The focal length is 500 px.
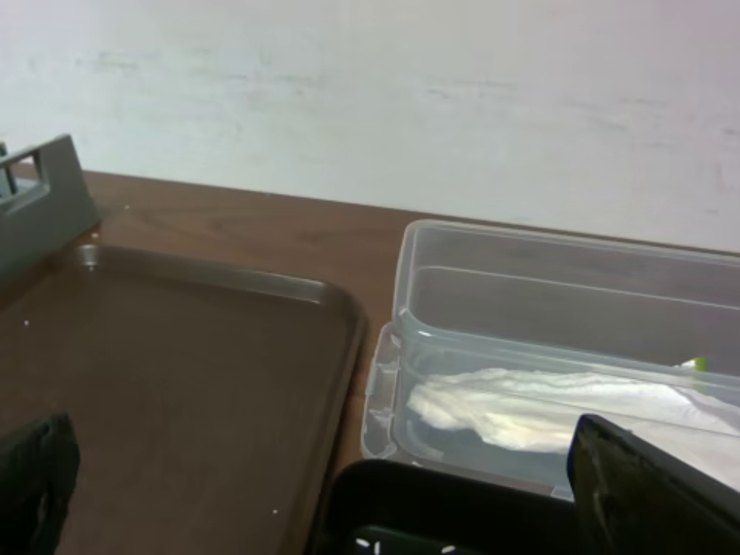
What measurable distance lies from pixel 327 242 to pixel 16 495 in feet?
1.515

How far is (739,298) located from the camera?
13.75 inches

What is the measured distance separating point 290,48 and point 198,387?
1.295 ft

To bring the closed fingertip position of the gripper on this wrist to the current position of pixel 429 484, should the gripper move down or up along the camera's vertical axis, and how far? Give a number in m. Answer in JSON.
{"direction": "down", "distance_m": 0.067}

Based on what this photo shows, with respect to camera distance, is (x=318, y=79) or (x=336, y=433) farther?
(x=318, y=79)

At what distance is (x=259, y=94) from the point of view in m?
0.572

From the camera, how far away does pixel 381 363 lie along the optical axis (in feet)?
1.197

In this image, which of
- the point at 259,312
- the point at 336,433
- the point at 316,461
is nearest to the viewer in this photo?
the point at 316,461

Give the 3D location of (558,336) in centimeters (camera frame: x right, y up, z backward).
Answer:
(13.7, -4.3, -38.2)

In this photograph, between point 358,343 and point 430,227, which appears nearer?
point 430,227

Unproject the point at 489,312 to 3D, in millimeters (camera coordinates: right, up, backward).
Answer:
(86, -25, -376)

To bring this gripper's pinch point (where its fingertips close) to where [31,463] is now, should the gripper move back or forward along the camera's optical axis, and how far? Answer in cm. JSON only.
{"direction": "back", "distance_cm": 1.9}

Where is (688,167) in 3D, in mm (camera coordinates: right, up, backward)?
(335, 117, -564)

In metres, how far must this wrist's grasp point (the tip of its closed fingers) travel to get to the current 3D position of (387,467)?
0.163

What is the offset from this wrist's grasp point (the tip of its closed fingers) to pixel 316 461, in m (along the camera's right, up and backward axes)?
(-0.021, -0.072, -0.194)

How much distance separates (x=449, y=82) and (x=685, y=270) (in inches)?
12.25

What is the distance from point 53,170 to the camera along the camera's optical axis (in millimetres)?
441

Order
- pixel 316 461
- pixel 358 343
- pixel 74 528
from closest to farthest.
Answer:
1. pixel 74 528
2. pixel 316 461
3. pixel 358 343

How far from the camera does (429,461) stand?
0.962 feet

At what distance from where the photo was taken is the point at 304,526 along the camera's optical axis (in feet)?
0.828

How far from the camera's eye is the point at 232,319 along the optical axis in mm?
394

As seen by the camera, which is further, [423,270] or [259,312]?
[259,312]

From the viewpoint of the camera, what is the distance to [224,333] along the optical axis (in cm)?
37.8

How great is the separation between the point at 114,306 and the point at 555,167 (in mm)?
477

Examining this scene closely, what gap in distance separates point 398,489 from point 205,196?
45.8 cm

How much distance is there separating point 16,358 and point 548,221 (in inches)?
21.63

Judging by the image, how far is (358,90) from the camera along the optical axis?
55.9 centimetres
